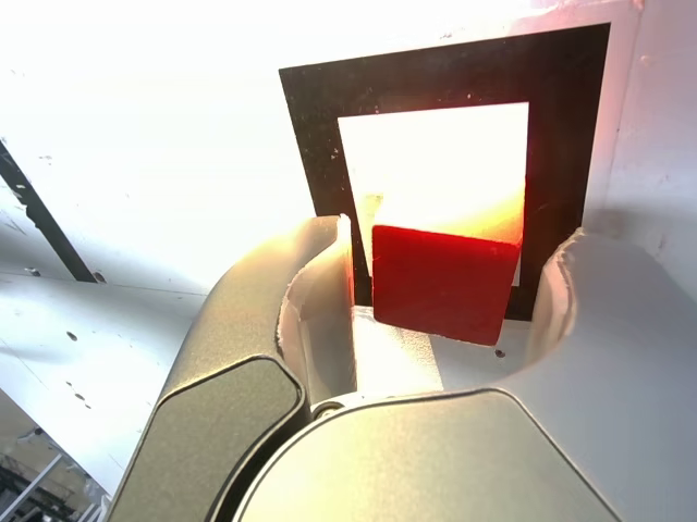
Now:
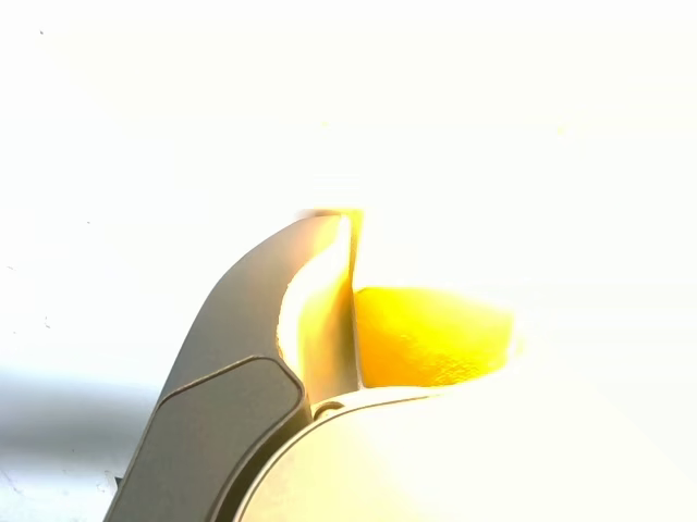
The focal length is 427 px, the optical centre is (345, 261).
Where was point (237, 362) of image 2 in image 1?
moved
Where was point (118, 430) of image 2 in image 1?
out of view
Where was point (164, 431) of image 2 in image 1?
on the gripper
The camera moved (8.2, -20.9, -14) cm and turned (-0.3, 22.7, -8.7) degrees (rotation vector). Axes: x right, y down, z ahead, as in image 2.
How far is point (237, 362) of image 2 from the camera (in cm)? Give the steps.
Same point in image 1: it moved, so can't triangulate
Estimated depth: about 7.9 cm
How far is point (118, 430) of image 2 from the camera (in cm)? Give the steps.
Same point in image 1: out of view, so can't triangulate
Estimated depth: about 23.3 cm
